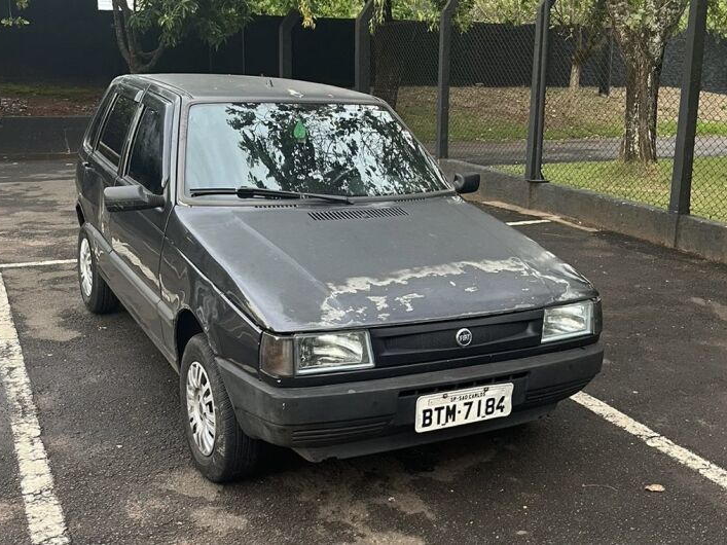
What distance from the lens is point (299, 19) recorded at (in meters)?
18.0

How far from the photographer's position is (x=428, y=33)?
1339 centimetres

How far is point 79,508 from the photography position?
11.3 ft

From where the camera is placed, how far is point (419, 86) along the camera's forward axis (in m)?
13.9

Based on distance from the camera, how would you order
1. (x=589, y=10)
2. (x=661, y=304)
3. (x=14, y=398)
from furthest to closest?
1. (x=589, y=10)
2. (x=661, y=304)
3. (x=14, y=398)

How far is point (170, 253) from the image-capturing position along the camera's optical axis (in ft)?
13.1

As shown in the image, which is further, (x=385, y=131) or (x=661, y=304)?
(x=661, y=304)

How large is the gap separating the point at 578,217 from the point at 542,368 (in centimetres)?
624

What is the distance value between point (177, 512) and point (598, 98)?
49.9ft

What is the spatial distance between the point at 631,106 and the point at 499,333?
8641 millimetres

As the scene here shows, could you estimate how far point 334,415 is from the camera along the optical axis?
3.14 metres

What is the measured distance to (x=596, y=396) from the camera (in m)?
4.67

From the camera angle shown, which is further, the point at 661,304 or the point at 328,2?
the point at 328,2

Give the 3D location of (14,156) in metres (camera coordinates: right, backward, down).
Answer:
(-6.27, -15.08, -2.08)

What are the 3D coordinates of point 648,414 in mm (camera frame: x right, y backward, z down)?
(1497, -4446, 749)

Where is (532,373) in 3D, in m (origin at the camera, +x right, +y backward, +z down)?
(0.69, -3.45, 0.41)

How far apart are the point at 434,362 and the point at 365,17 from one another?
11.6m

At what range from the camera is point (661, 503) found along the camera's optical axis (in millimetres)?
3558

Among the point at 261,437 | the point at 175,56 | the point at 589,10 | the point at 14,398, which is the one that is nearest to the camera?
the point at 261,437

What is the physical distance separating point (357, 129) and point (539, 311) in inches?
69.6

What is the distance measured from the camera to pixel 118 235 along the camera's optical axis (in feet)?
16.1

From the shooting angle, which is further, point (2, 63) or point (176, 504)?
point (2, 63)

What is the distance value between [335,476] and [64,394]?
1771 mm
